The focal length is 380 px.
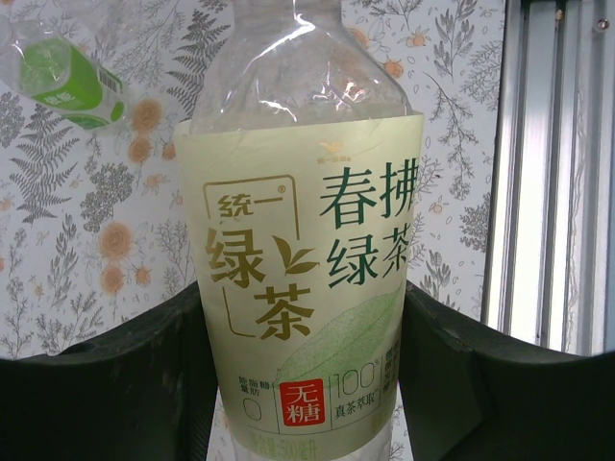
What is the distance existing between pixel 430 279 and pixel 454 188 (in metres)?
0.09

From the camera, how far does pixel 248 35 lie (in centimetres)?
9.3

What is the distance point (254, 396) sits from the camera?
0.10 meters

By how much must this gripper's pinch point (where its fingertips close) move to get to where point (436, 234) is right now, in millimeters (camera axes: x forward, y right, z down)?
(192, 119, -16)

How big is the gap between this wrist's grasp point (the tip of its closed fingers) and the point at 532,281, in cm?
25.9

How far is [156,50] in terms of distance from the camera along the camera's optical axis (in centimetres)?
44.1

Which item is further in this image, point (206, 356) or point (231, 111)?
point (206, 356)

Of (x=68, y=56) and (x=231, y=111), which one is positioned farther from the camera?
(x=68, y=56)

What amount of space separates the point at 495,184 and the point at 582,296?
116 millimetres

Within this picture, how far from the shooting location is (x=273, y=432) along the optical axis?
10.6cm

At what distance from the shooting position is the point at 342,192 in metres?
0.09

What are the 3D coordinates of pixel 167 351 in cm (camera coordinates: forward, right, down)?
(8.7, -3.2, 2.8)

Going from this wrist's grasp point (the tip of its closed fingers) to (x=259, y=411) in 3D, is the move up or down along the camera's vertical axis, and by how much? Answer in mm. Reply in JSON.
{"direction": "down", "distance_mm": 32}

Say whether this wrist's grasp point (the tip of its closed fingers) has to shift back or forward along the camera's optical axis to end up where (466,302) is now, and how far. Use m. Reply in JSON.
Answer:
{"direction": "forward", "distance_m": 0.179}

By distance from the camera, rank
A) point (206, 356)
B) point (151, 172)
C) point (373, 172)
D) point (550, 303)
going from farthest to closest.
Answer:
point (151, 172) > point (550, 303) > point (206, 356) > point (373, 172)

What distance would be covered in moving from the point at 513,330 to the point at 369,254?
288 millimetres

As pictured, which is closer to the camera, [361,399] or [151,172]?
[361,399]

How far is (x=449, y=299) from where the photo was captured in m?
0.33

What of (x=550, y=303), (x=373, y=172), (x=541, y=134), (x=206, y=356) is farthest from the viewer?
(x=541, y=134)

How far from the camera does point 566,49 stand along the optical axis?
13.38 inches

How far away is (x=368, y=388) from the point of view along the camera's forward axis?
10.6 centimetres

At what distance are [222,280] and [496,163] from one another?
32.3 cm

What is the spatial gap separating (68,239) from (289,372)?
0.43 metres

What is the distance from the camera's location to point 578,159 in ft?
1.06

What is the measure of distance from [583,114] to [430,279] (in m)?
0.20

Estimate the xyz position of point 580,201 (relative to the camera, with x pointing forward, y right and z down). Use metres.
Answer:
(0.319, 0.237, -0.026)

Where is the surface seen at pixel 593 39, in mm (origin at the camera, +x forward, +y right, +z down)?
(336, 260, -172)
